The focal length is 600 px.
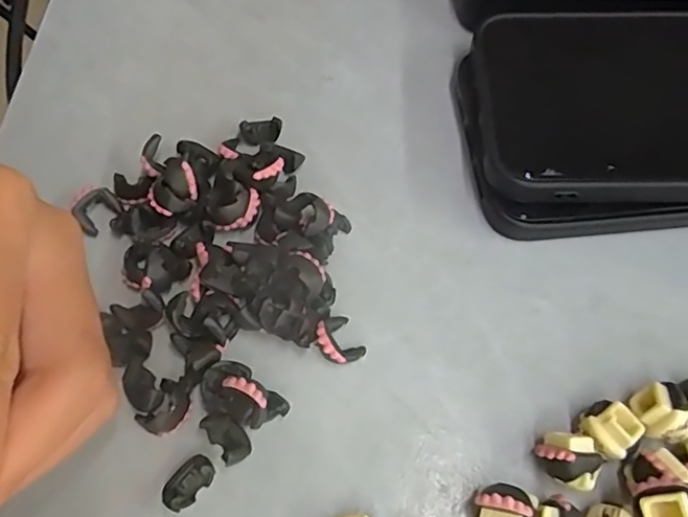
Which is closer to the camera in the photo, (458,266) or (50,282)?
(50,282)

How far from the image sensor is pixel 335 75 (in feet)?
0.797

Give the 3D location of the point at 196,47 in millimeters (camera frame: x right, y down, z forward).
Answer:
(-60, -86, 246)

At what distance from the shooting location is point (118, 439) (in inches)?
7.03

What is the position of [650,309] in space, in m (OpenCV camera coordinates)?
(0.101, 0.017, 0.200)

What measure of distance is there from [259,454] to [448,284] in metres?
0.081

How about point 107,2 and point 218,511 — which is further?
point 107,2

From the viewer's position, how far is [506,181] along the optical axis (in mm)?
199

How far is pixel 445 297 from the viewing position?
20.1 centimetres

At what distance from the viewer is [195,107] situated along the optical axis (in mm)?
230

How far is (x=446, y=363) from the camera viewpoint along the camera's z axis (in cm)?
19.1

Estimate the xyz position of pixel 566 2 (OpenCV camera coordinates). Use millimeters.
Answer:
(85, -97, 230)

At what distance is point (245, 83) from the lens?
0.772ft

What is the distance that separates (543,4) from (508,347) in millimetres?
132

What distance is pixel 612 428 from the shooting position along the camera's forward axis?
170 mm

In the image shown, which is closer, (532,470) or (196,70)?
(532,470)

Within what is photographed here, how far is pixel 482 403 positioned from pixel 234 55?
6.47 inches

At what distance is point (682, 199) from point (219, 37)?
0.607 ft

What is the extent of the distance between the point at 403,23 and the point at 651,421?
18.1cm

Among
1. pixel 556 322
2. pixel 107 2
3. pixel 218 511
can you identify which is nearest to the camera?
pixel 218 511

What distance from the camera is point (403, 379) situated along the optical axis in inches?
7.40

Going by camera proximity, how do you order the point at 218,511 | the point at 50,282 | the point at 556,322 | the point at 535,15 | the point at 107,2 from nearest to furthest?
the point at 50,282, the point at 218,511, the point at 556,322, the point at 535,15, the point at 107,2
